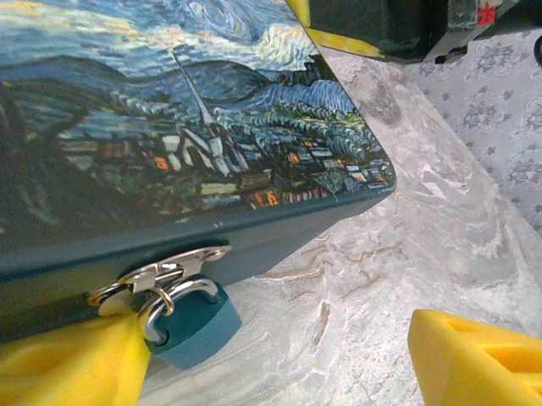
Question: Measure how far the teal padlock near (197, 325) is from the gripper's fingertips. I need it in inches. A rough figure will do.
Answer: approx. 1 in

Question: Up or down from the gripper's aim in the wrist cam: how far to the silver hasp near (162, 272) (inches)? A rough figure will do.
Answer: 1 in up

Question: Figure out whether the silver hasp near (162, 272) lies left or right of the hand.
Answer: left

